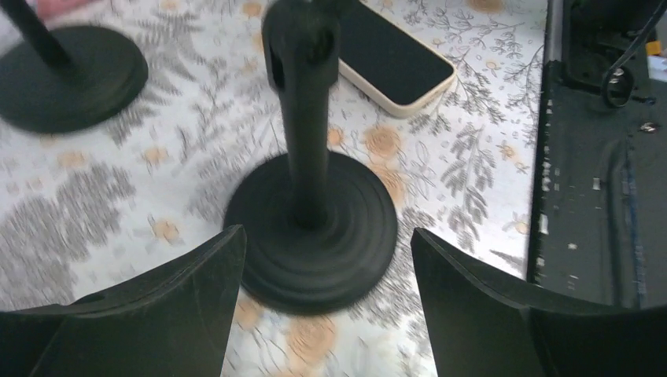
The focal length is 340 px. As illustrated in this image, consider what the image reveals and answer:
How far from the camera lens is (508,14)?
34.5 cm

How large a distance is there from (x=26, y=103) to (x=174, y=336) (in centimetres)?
27.0

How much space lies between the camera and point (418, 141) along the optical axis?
0.261 metres

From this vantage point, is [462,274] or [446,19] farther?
[446,19]

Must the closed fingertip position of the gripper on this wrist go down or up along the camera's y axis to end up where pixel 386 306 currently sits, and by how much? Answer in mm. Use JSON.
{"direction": "down", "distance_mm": 50}

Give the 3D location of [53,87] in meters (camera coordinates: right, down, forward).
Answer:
(-0.212, -0.079, 0.252)

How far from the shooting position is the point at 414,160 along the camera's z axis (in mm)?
253

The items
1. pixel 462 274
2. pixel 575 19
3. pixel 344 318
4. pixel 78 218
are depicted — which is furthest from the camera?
pixel 575 19

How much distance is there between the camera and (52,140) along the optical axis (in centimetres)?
24.8

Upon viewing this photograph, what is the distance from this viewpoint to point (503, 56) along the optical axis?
0.313 m

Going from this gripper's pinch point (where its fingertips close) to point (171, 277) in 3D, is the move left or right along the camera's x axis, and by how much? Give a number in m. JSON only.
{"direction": "left", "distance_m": 0.042}

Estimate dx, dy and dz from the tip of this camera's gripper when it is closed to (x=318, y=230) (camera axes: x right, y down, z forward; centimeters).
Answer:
(-0.8, 0.5, 5.8)

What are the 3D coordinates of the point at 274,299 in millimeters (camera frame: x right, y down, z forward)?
(-35, 62, 194)

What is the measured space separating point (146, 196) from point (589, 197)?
1.027 feet

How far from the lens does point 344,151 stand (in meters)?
0.254

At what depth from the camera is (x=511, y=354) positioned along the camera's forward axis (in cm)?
6.7

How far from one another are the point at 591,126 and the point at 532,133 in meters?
0.050

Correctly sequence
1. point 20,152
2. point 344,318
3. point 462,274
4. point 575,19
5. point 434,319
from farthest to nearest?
point 575,19, point 20,152, point 344,318, point 434,319, point 462,274

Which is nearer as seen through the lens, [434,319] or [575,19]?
[434,319]

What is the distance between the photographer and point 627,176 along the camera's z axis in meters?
0.251

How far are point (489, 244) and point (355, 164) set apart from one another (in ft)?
0.342

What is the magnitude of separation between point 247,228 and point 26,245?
14.1cm

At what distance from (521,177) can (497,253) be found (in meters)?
0.067

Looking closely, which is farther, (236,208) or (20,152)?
(20,152)

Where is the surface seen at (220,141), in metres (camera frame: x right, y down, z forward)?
(-0.086, -0.038, 0.254)

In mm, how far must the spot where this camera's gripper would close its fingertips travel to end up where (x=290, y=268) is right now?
59

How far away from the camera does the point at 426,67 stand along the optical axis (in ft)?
0.929
